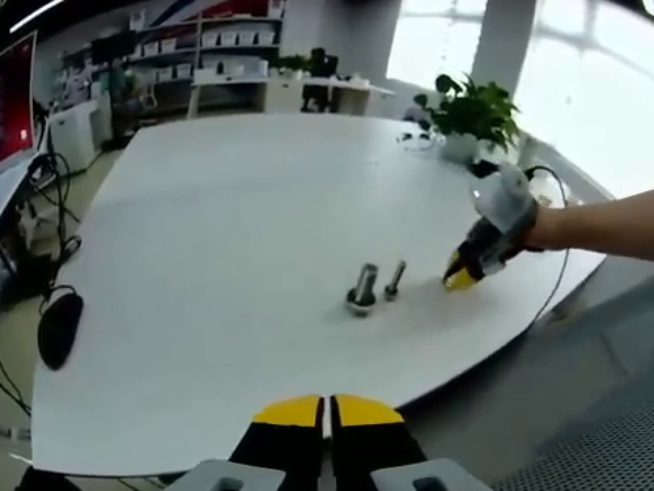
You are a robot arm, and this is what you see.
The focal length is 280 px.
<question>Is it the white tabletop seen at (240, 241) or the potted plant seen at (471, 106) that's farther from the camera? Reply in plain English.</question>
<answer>Between the white tabletop seen at (240, 241) and the potted plant seen at (471, 106), the object deeper in the scene is the potted plant.</answer>
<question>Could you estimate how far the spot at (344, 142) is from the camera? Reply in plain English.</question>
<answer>The spot at (344, 142) sits 88.5 centimetres from the camera.</answer>
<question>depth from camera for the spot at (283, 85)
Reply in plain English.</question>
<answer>The z-distance from the camera to the spot at (283, 85) is 255.4 centimetres.</answer>
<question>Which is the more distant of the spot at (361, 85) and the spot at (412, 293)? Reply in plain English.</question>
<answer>From the camera's viewpoint, the farther of the spot at (361, 85) and the spot at (412, 293) is the spot at (361, 85).</answer>
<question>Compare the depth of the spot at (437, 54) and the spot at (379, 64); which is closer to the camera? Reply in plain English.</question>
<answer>Looking at the spot at (437, 54) and the spot at (379, 64), what sits nearer the lens is the spot at (437, 54).</answer>
